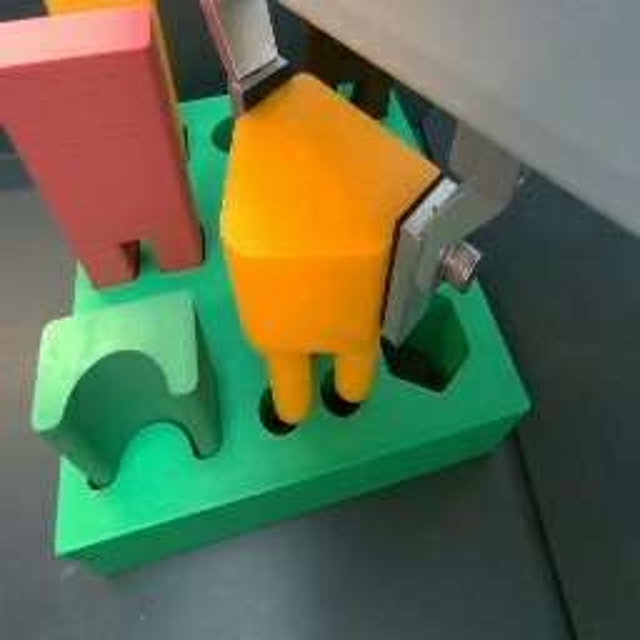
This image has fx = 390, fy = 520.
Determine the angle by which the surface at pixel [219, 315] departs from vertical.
89 degrees.
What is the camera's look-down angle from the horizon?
57 degrees.
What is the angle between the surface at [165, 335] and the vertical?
88 degrees.
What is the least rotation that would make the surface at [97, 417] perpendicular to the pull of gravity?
90 degrees.
